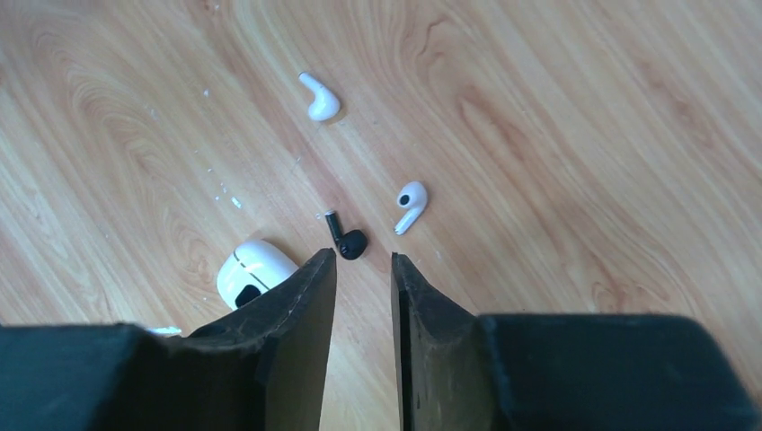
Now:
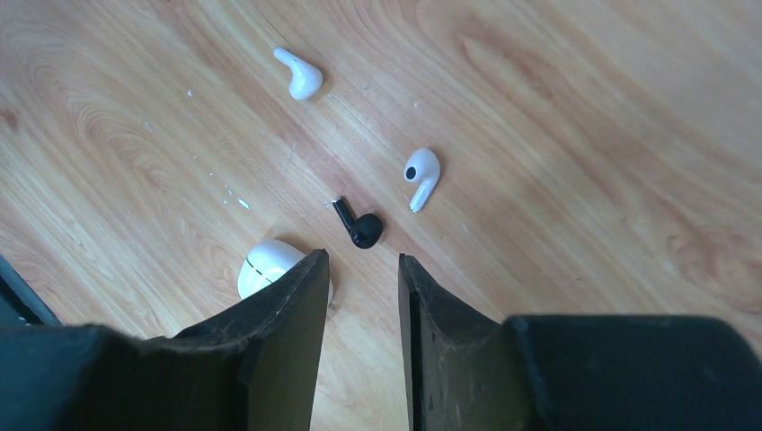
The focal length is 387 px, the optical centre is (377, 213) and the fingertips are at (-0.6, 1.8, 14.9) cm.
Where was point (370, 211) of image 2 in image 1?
[358, 228]
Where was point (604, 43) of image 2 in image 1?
[565, 128]
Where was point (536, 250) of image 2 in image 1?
[493, 281]
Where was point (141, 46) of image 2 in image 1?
[167, 41]
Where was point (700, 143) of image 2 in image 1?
[622, 214]
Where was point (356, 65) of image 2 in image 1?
[370, 102]
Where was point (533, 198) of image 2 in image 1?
[497, 238]
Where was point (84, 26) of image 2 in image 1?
[109, 9]
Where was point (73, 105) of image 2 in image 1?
[73, 77]
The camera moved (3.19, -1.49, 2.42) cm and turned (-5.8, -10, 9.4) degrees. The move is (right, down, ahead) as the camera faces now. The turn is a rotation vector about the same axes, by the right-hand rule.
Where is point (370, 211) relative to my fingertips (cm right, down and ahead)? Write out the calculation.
Same point in image 1: (358, 228)
Lens distortion: small
With the camera's turn undone = (358, 228) rotated by (5.8, 10, -9.4) degrees = (425, 186)
Parallax in x = 425 − 370 = 55 px
Pixels from centre = 425 − 377 = 48 px
Depth = (focal length × move right − pixels from centre × move ahead) / parallax = (387 × 3.19 − 48 × 2.42) / 55 = (1234.53 − 116.16) / 55 = 1118.37 / 55 = 20.3 cm
Right of the camera = (x − centre x) × depth / focal length = (370 − 377) × 20.3 / 387 = -0.4 cm
Down from the camera = (y − centre y) × depth / focal length = (211 − 213) × 20.3 / 387 = -0.1 cm
Offset = (right, down, depth) − fingertips = (-0.4, -0.1, 20.3) − (-0.6, 1.8, 14.9) = (0.2, -1.9, 5.4) cm
Between the fingers? no
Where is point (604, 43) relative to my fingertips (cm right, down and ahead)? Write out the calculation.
Same point in image 1: (565, 128)
Lens distortion: small
With the camera's turn undone = (565, 128) rotated by (5.8, 10, -9.4) degrees = (642, 34)
Parallax in x = 642 − 604 = 38 px
Pixels from centre = 642 − 377 = 265 px
Depth = (focal length × move right − pixels from centre × move ahead) / parallax = (387 × 3.19 − 265 × 2.42) / 38 = (1234.53 − 641.3) / 38 = 593.23 / 38 = 15.6 cm
Right of the camera = (x − centre x) × depth / focal length = (604 − 377) × 15.6 / 387 = 9.2 cm
Down from the camera = (y − centre y) × depth / focal length = (43 − 213) × 15.6 / 387 = -6.9 cm
Offset = (right, down, depth) − fingertips = (9.2, -6.9, 15.6) − (-0.6, 1.8, 14.9) = (9.8, -8.7, 0.7) cm
Between the fingers? no
